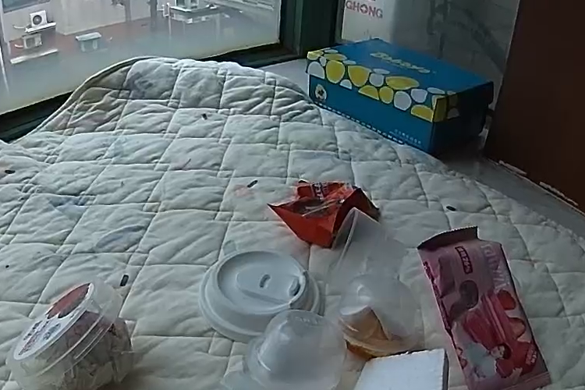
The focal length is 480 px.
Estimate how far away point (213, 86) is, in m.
0.659
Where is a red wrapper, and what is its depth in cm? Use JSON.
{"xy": [324, 212], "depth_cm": 42.8}
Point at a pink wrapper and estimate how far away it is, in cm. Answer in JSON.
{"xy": [484, 317], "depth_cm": 32.3}
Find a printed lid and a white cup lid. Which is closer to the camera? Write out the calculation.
Printed lid: pixel (75, 341), depth ≈ 26.6 cm
White cup lid: pixel (254, 286), depth ≈ 36.4 cm
Depths: 26.6 < 36.4
Closer to the camera: printed lid
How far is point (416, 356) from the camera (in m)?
0.296
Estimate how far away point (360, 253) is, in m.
0.415
